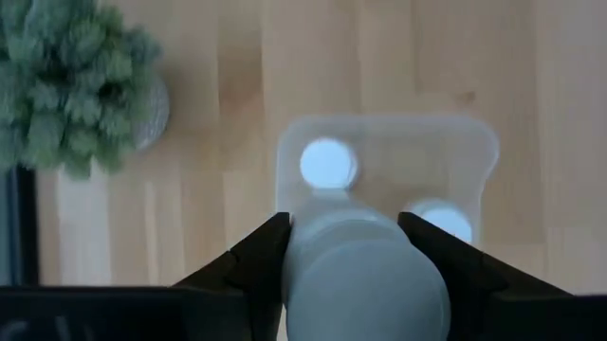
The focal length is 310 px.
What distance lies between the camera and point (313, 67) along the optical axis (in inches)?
11.25

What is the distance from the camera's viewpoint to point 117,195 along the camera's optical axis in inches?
13.16

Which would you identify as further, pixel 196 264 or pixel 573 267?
pixel 196 264

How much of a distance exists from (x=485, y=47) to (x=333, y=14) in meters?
0.134

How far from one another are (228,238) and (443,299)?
0.868 ft

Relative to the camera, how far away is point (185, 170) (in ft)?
1.035

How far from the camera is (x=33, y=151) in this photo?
237mm

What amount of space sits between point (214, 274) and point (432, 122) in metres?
0.246

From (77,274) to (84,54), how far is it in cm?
26.2

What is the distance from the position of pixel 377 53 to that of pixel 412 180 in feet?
0.385

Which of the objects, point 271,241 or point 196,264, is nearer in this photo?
point 271,241

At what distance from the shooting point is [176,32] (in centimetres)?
31.6

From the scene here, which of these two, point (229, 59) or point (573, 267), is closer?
point (573, 267)

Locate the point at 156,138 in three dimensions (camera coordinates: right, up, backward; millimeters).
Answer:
(-156, 37, -319)

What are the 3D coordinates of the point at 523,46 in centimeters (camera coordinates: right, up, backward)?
(17.7, 10.4, -24.8)

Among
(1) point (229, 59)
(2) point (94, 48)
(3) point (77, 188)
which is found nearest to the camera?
(2) point (94, 48)

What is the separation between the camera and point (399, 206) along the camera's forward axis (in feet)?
0.888

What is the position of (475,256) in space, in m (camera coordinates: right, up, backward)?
(0.040, -0.019, -0.071)

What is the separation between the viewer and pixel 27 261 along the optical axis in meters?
0.356

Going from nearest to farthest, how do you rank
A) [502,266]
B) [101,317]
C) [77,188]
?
1. [101,317]
2. [502,266]
3. [77,188]

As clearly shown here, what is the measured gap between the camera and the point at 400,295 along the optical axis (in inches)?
2.60

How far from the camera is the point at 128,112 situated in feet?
0.829

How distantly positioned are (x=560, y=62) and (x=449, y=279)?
0.267 meters
